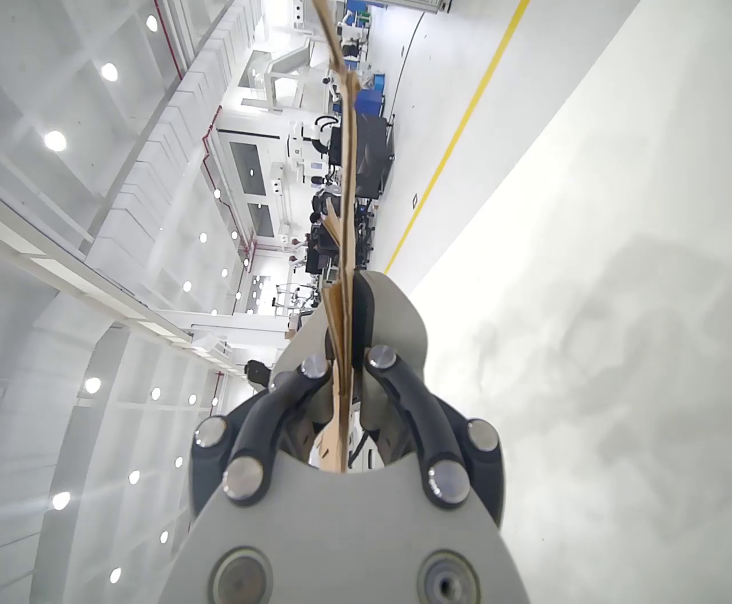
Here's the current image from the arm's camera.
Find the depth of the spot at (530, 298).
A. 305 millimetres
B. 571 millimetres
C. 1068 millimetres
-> A
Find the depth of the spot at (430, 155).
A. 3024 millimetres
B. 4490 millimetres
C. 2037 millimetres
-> C
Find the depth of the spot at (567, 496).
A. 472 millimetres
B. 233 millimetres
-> B
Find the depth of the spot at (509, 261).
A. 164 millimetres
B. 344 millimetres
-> B
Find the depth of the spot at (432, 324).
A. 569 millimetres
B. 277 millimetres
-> A
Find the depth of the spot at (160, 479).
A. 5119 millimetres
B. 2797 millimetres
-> A
